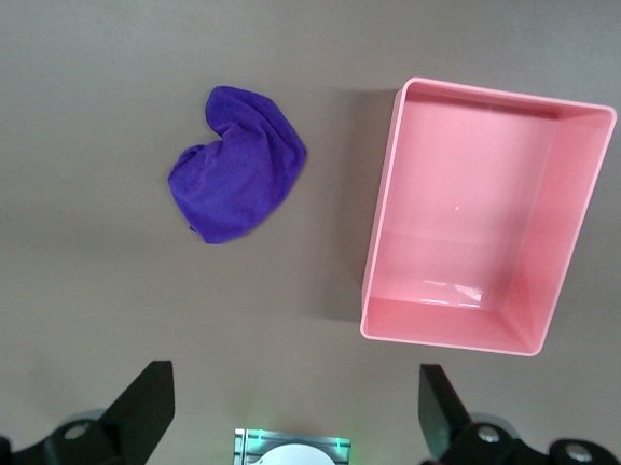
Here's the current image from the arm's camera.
Relative to the pink bin near x=492, y=170, is steering to the right a move away from or toward it? Answer: toward
If the pink bin near x=492, y=170 were knocked straight sideways toward the farther of the photo's left and right edges, which edge would it head for, right or left? Answer: left
